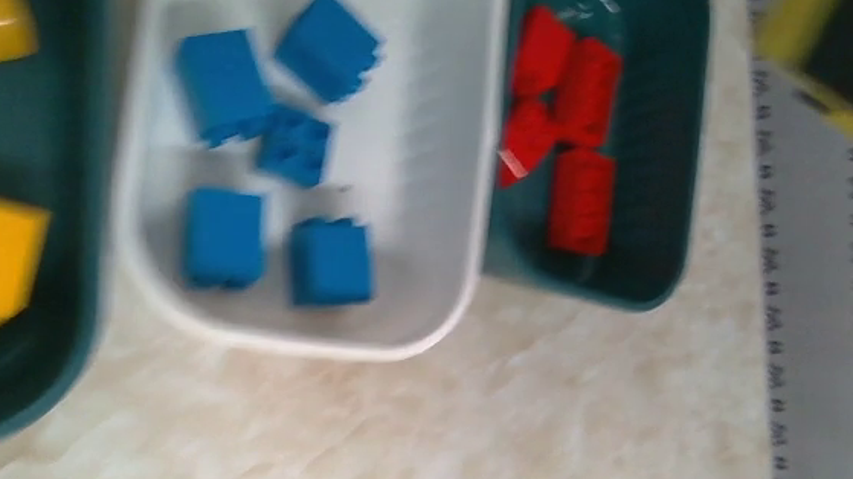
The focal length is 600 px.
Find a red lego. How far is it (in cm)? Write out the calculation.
Pixel: (582, 199)
Opposite edges: (576, 252), (586, 148)
Size in the image = √((586 − 576)² + (252 − 148)²) = 104 px
Actual size ≈ 6.8 cm
Distance = focal length × actual size ÷ size in the image = 600 × 6.8 ÷ 104 = 39.2 cm
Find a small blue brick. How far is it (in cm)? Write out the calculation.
Pixel: (293, 153)
Opposite edges: (286, 178), (308, 113)
Size in the image = √((308 − 286)² + (178 − 113)²) = 69 px
Actual size ≈ 3.4 cm
Distance = focal length × actual size ÷ size in the image = 600 × 3.4 ÷ 69 = 29.6 cm
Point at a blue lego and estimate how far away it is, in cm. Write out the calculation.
Pixel: (229, 98)
Opposite edges: (188, 98), (260, 74)
Size in the image = √((260 − 188)² + (98 − 74)²) = 76 px
Actual size ≈ 3.4 cm
Distance = focal length × actual size ÷ size in the image = 600 × 3.4 ÷ 76 = 26.8 cm
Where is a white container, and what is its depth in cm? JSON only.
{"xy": [412, 167], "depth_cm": 33.3}
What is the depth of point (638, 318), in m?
0.448
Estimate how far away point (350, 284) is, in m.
0.291
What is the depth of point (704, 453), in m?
0.489
